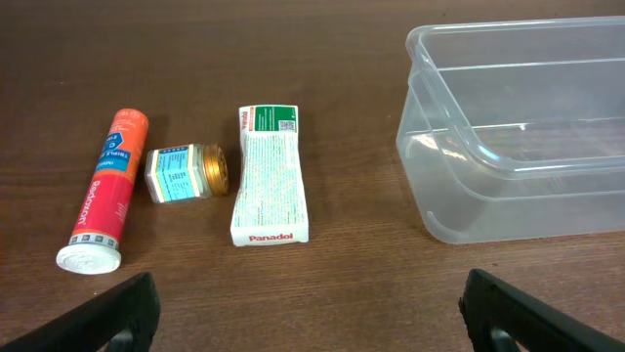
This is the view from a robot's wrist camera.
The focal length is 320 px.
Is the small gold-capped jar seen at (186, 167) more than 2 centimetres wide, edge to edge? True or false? true
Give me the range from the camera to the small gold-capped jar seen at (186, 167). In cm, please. 22.0
